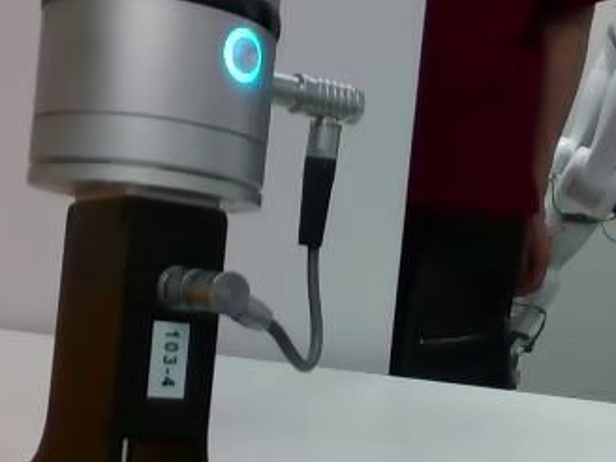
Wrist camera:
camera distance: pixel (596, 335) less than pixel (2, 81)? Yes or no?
no
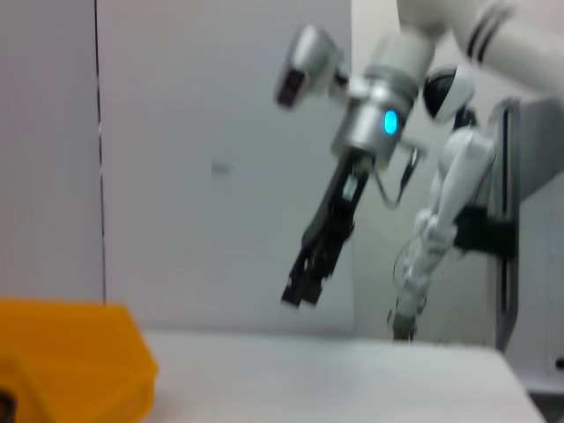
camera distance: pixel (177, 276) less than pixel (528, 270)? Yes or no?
yes
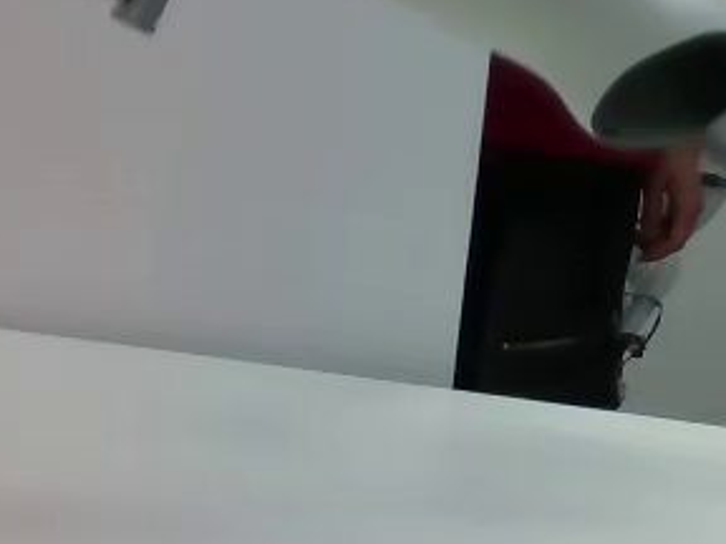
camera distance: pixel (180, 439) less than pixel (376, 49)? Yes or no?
yes
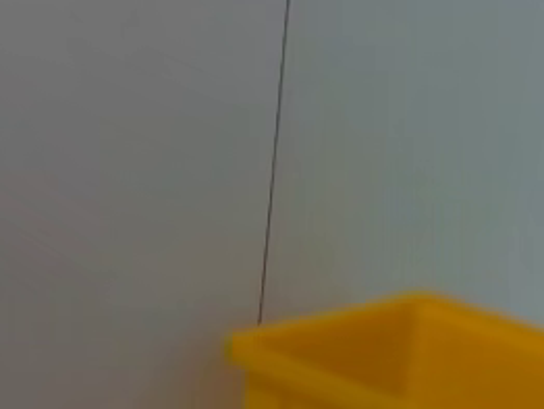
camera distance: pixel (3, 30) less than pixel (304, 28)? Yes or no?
yes
